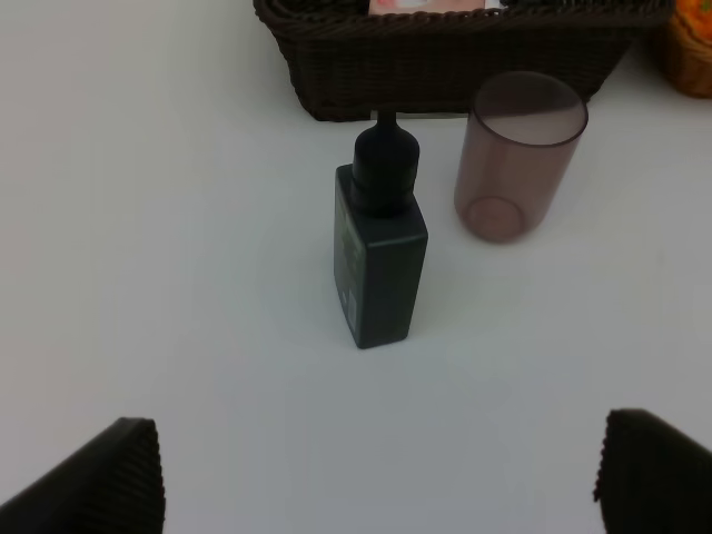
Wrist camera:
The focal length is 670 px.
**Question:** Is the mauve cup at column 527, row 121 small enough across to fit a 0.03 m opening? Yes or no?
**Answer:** No

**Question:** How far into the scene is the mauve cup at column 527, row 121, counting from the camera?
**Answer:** Roughly 41.5 cm

